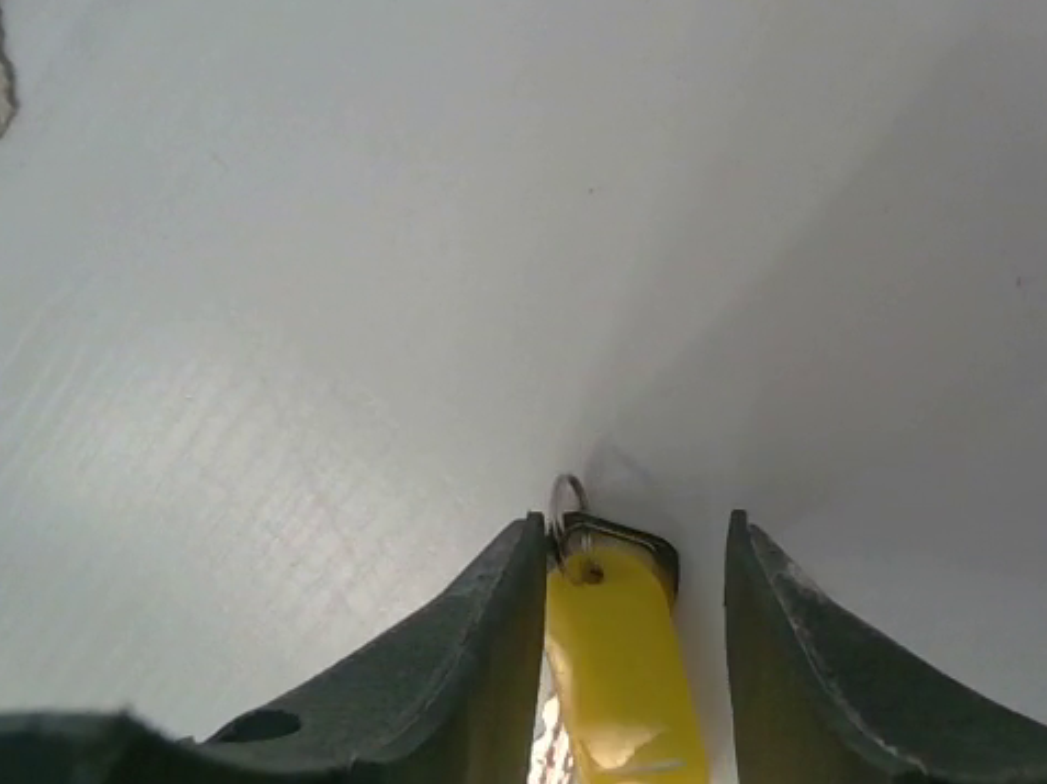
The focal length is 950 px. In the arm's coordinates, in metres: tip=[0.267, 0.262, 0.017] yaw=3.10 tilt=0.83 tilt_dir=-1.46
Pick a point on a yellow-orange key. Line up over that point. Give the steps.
Yellow-orange key: at (611, 642)
Spot straight below the gripper: (639, 532)
Error right in the picture: about -0.002 m
Error up in the picture: about -0.015 m
Picture right, in the arm's axes = (cos(yaw), sin(yaw)) = (cos(3.10), sin(3.10)) = (-0.999, 0.042)
Picture up, in the arm's axes = (-sin(yaw), cos(yaw)) = (-0.042, -0.999)
Move = error right * picture right + error up * picture up = -0.002 * (-0.999, 0.042) + (-0.015) * (-0.042, -0.999) = (0.003, 0.015) m
Goal = tip + move = (0.267, 0.262) + (0.003, 0.015) = (0.270, 0.277) m
Length of the move = sqrt(0.003^2 + 0.015^2) = 0.015 m
Lined up before moving (within 0.02 m)? 0.015 < 0.02, so yes
